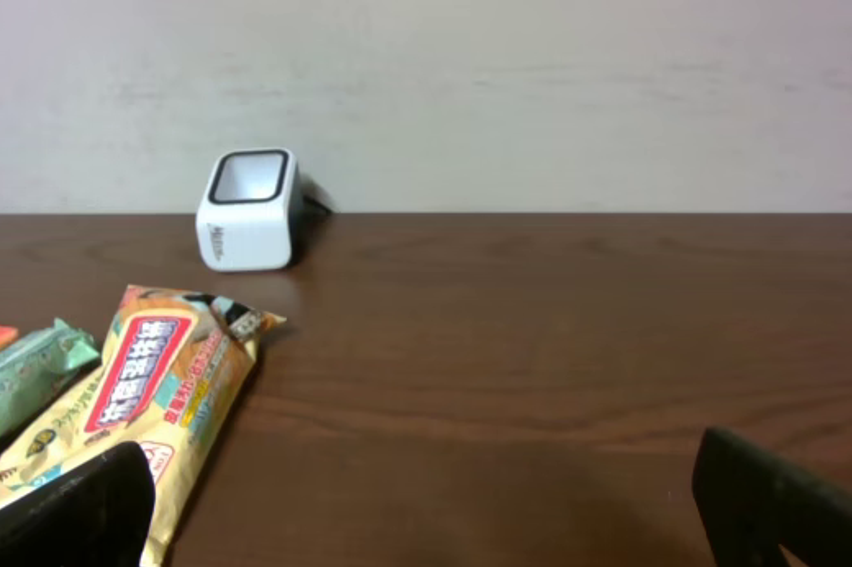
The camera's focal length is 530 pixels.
Query: Suppose the arm on whichever side of the frame is closer handles the snack bag located at 153,399. Is that the right-side arm? Answer in JSON.
Result: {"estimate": "no"}
Query: Would the snack bag located at 153,399 have to move leftward in the picture to reach its centre? Answer in JSON.
Result: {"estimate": "no"}
